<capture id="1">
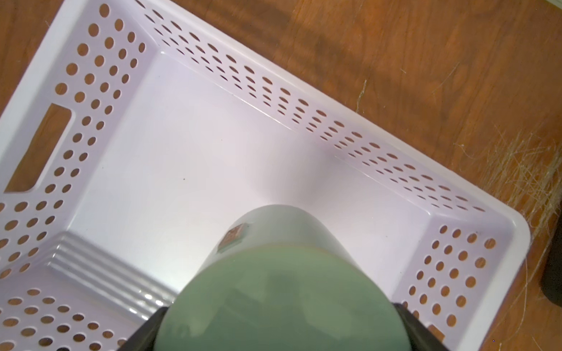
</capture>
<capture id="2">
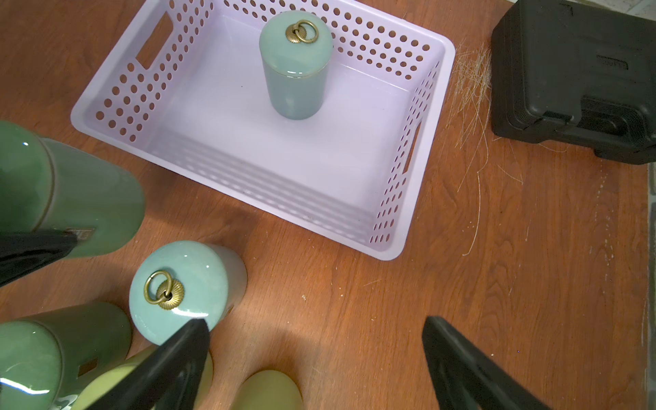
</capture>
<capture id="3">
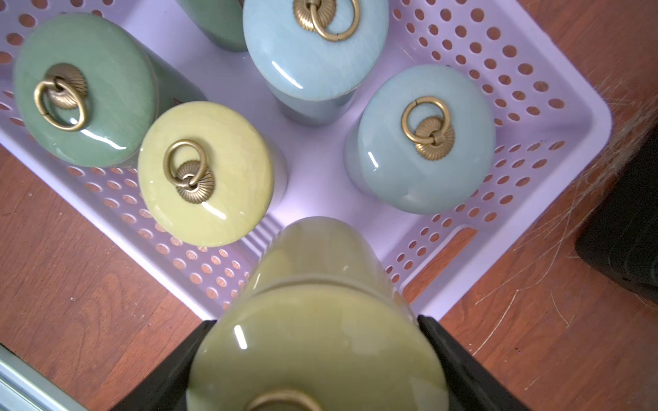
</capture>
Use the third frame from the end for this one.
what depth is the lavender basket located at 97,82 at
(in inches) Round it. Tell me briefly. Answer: Estimated at 8 in.
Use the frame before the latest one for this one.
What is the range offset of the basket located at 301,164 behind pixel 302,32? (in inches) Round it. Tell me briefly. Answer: Looks like 3 in.
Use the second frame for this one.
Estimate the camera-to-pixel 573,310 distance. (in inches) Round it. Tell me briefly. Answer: Close to 12 in.
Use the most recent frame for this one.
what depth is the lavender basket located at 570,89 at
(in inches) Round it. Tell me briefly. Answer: Estimated at 5 in.
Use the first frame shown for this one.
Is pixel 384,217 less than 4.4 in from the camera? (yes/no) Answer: No.
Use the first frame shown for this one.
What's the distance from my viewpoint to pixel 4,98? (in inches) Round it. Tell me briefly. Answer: The depth is 9 in.
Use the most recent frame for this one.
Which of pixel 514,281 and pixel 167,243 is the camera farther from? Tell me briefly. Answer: Pixel 514,281, I'd say.
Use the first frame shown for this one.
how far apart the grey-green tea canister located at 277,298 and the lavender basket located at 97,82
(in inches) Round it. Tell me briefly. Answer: It comes to 9 in.
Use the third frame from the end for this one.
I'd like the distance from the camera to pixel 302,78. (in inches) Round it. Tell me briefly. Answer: The camera is 9 in from pixel 302,78.
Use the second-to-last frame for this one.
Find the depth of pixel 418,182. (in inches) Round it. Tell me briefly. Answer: Maybe 9 in.
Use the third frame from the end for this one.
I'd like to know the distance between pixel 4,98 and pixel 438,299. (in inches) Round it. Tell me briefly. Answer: Close to 17 in.
